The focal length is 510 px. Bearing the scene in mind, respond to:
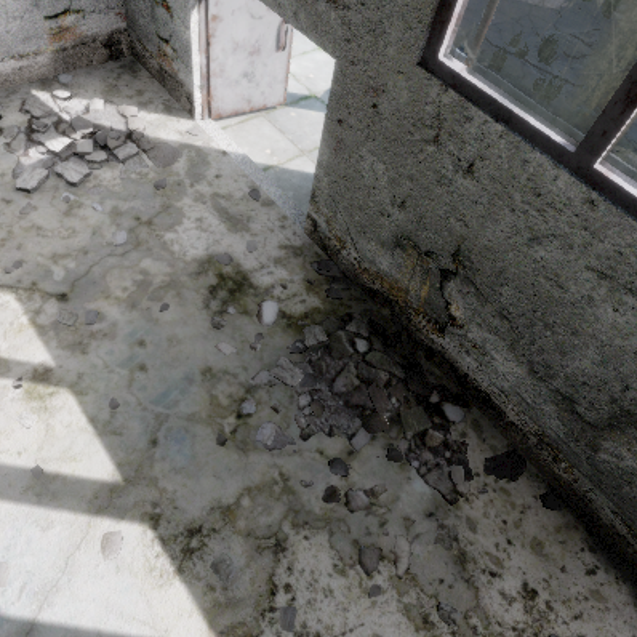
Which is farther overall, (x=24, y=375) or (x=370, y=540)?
(x=24, y=375)

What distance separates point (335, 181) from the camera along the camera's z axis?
5084 millimetres

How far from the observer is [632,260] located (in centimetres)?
315

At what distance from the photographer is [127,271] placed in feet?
17.7

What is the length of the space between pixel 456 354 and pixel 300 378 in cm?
152

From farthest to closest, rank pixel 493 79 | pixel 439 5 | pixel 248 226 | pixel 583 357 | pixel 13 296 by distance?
1. pixel 493 79
2. pixel 248 226
3. pixel 13 296
4. pixel 583 357
5. pixel 439 5

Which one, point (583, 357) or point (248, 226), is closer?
point (583, 357)

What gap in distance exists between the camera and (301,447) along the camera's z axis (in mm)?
4687

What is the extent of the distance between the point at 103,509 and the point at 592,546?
4.13 m

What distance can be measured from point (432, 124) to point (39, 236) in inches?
169

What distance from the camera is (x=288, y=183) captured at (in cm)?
661

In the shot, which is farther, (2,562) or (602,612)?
(602,612)

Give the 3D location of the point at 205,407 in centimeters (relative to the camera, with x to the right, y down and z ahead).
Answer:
(-103, 79, 475)

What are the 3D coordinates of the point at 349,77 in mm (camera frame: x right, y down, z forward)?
(264, -2051, 4201)

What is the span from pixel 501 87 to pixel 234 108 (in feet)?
15.5

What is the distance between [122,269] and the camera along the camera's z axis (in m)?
5.40

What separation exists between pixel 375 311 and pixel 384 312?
106mm

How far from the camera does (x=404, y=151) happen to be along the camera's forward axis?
4.15 meters

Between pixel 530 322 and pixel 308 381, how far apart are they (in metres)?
2.08

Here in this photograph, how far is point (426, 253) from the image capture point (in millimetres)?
4575

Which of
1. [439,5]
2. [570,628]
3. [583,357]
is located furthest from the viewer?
[570,628]

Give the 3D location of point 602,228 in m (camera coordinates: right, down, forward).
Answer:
(1.77, -0.58, 3.19)

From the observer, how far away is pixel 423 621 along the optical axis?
13.5 feet
